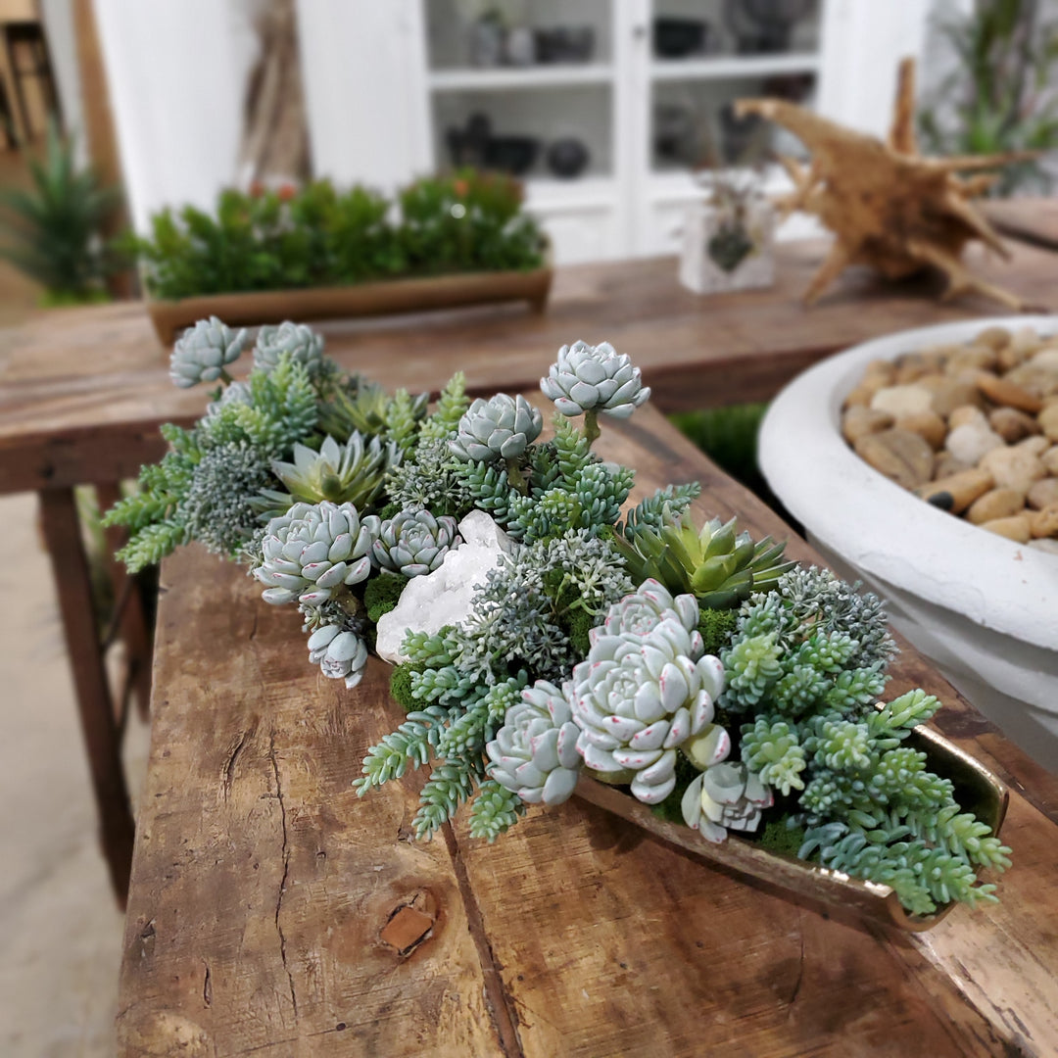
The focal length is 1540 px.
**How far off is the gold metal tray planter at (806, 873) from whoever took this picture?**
It's about 70.8cm away.

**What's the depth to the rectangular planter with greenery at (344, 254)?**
The camera is 163.5cm from the rectangular planter with greenery at (344, 254).

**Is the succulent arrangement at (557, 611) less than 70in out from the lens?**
yes

